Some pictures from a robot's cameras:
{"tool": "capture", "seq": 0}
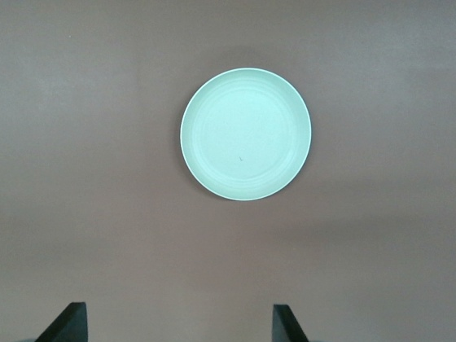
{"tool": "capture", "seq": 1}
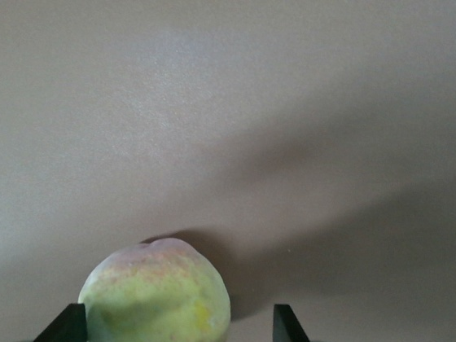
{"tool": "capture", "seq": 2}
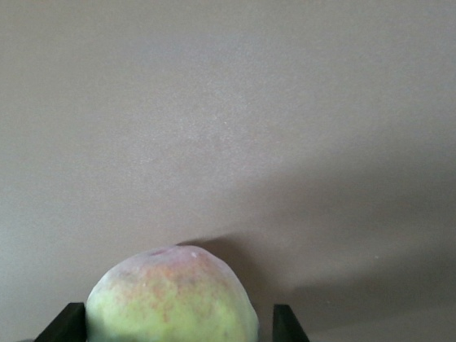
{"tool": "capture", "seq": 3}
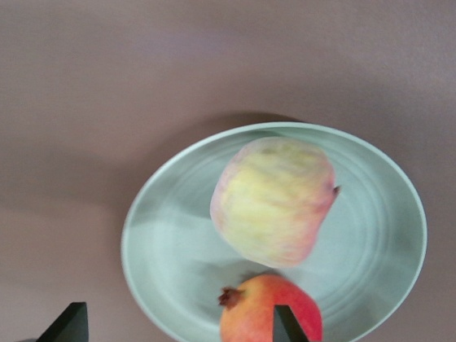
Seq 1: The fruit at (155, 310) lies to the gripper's left.
